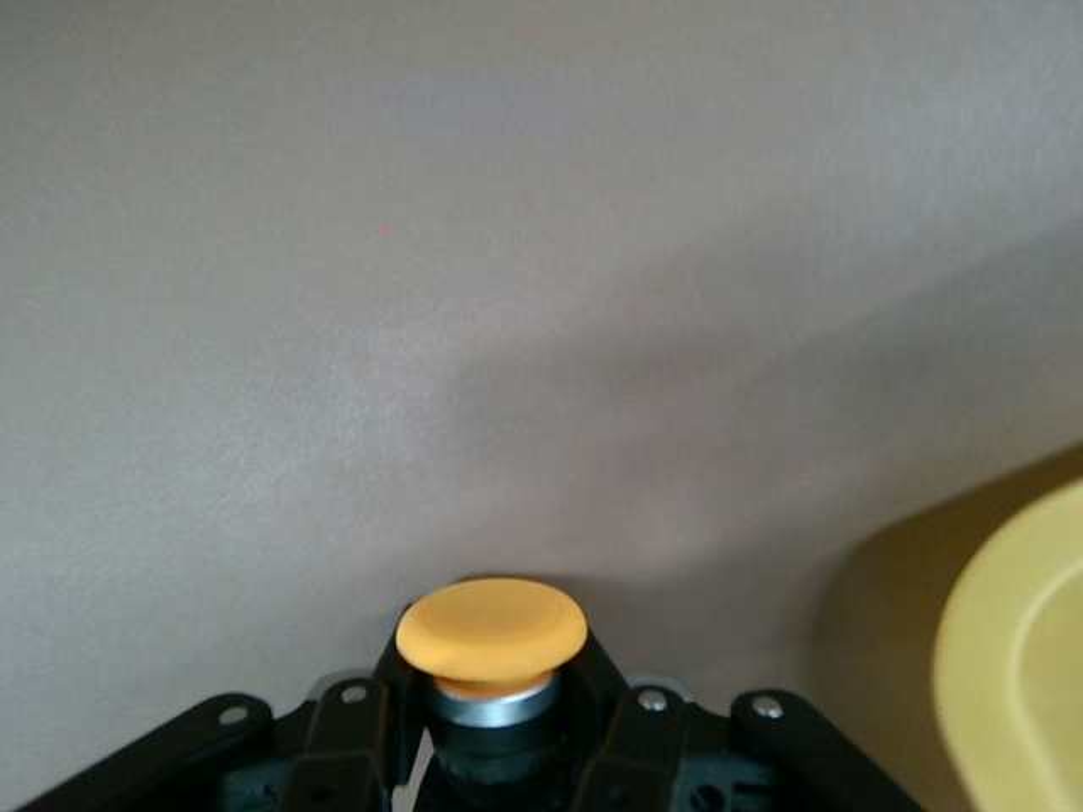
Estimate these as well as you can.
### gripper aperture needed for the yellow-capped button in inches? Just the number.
1.4

